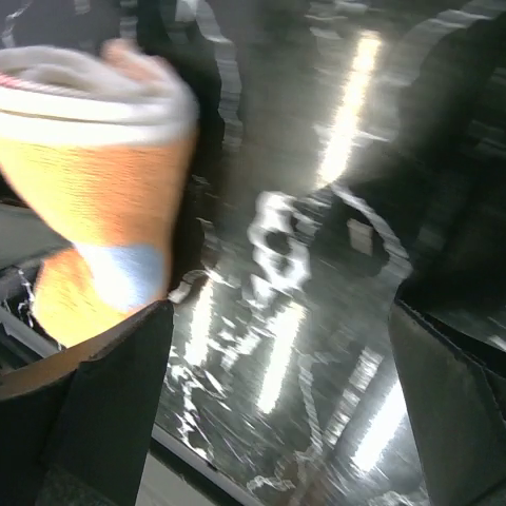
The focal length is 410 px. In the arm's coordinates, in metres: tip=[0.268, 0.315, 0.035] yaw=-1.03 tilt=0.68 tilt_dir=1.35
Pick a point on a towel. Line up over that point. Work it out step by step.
Towel: at (89, 136)
Going straight down, the gripper lands at: (310, 283)
Gap right in the picture ≈ -0.050 m
Gap up in the picture ≈ 0.062 m
Picture right, in the arm's axes = (cos(yaw), sin(yaw)) = (cos(-1.03), sin(-1.03)) = (0.515, -0.857)
Picture up, in the arm's axes = (-sin(yaw), cos(yaw)) = (0.857, 0.515)
Move = gap right * picture right + gap up * picture up = -0.050 * (0.515, -0.857) + 0.062 * (0.857, 0.515) = (0.027, 0.075) m
New position = tip + move = (0.268, 0.315) + (0.027, 0.075) = (0.295, 0.390) m
Length of the move = sqrt(0.027^2 + 0.075^2) = 0.080 m
Lined up to begin with (within 0.02 m)? 0.080 >= 0.02, so no
